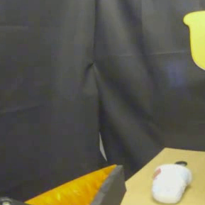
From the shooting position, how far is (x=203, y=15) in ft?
2.820

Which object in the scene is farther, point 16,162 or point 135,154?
point 135,154

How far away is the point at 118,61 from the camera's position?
3.819 feet

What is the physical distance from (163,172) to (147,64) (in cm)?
60.0

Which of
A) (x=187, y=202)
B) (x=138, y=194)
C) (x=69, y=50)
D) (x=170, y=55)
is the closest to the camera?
(x=187, y=202)

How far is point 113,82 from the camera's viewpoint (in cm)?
121.4

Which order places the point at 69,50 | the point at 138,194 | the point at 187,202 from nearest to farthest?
the point at 187,202 < the point at 138,194 < the point at 69,50

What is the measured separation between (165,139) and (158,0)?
0.807 meters

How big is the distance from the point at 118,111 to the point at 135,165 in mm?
370

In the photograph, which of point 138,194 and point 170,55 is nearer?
point 138,194

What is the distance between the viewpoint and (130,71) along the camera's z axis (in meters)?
1.139

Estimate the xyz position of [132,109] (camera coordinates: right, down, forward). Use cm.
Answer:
(15.5, 4.3, 120.0)

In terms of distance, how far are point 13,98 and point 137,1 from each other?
2.707ft

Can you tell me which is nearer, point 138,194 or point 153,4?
point 138,194

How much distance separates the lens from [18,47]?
3.266 feet

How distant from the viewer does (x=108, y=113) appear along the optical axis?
1.260 meters

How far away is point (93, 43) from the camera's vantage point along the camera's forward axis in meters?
1.247

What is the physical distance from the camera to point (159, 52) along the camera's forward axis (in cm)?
103.2

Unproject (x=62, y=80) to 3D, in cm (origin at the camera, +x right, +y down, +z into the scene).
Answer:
(-20.1, -11.5, 112.8)

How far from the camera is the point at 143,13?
1051 mm

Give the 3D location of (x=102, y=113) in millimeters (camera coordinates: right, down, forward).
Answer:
(-2, 73, 1293)

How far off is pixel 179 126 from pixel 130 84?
0.343 meters

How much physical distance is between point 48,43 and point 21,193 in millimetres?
853
